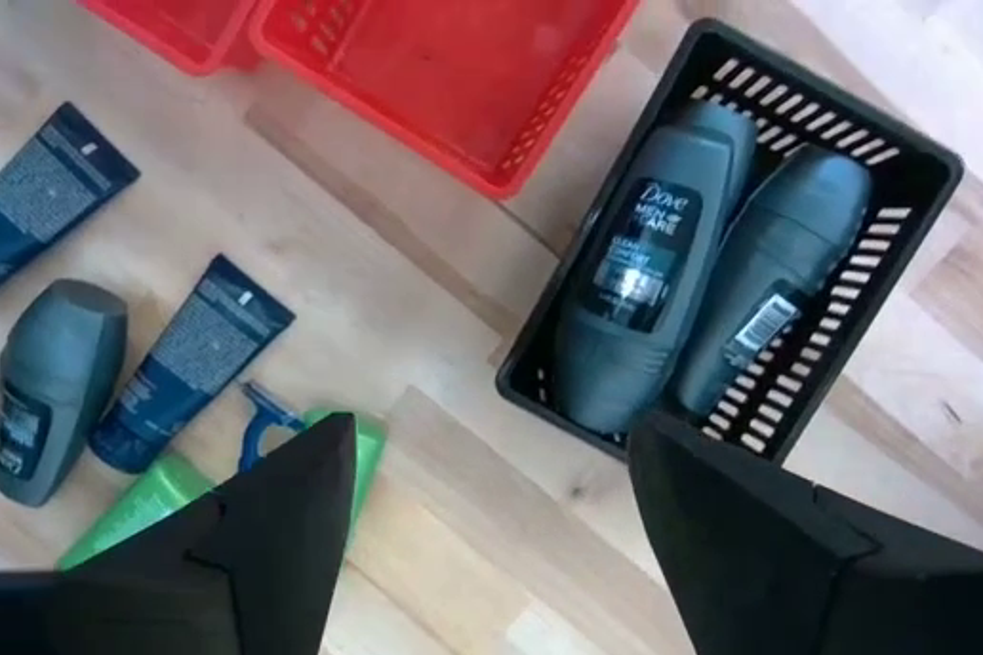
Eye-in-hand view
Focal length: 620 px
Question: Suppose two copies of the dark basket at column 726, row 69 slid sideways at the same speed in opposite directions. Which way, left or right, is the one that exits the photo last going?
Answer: left

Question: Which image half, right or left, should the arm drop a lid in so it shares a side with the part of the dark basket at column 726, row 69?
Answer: right

